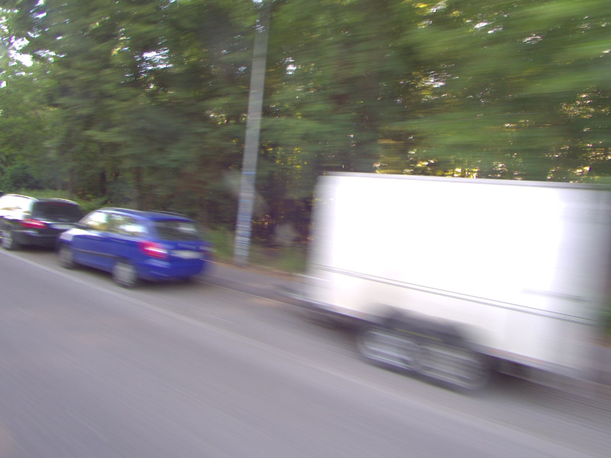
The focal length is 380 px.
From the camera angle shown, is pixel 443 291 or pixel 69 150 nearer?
pixel 443 291

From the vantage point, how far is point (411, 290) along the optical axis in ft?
15.2

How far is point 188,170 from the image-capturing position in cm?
1173

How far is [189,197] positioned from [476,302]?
35.4 feet

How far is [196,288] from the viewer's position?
8.30 metres

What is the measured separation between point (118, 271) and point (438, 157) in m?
6.52

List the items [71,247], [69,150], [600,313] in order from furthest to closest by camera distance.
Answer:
[69,150] → [71,247] → [600,313]

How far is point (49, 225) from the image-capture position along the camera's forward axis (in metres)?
10.8

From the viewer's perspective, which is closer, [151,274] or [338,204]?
[338,204]

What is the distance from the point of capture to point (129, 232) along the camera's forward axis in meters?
7.74

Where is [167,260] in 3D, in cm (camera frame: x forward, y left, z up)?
(750, 268, -58)

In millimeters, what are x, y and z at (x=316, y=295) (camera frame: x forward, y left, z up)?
(5835, -181, -1002)

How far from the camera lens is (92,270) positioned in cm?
934

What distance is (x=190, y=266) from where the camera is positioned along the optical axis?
7816mm

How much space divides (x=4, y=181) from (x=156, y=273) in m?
26.1

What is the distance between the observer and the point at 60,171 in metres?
21.1

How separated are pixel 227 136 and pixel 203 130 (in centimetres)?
77

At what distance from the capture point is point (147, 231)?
755 centimetres

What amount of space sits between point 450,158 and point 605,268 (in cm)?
391

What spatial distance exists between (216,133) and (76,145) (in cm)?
773

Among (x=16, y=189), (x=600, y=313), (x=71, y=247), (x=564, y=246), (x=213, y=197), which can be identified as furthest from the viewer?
(x=16, y=189)

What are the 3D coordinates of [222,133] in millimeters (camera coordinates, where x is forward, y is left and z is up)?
(11706, 2514, 2776)

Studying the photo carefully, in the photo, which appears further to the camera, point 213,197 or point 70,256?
point 213,197
